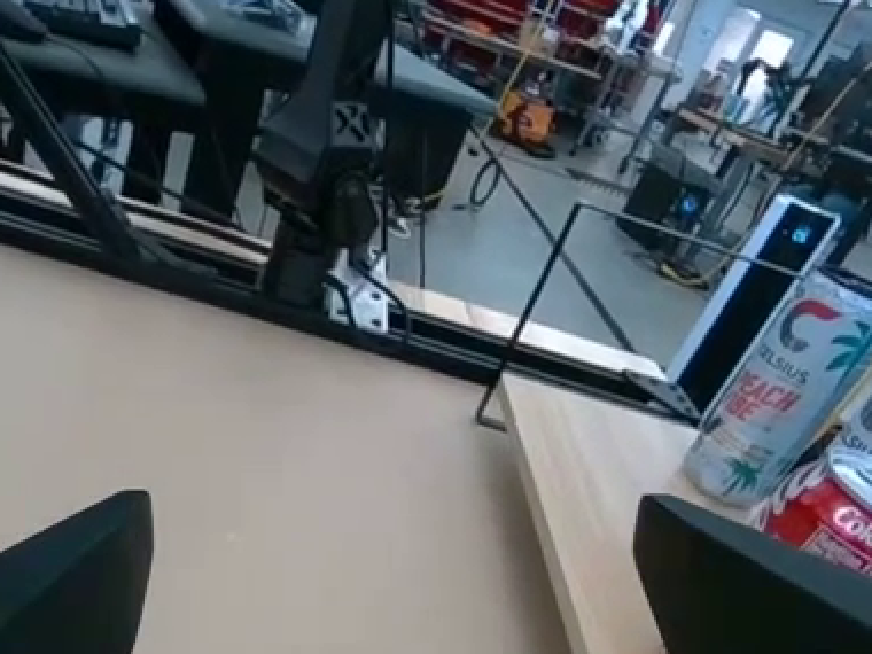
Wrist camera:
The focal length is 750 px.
If the robot must leave behind whichever item appears nearer the bottom of the photo, which of the silver-topped can @ x=820, y=340 or the red can @ x=852, y=508 does it take?
[a] the silver-topped can
[b] the red can
Answer: [a]
Should someone push the red can @ x=852, y=508 rightward, as the camera sees it, to bring it within the gripper's reach?
[a] yes
[b] no
Answer: [b]
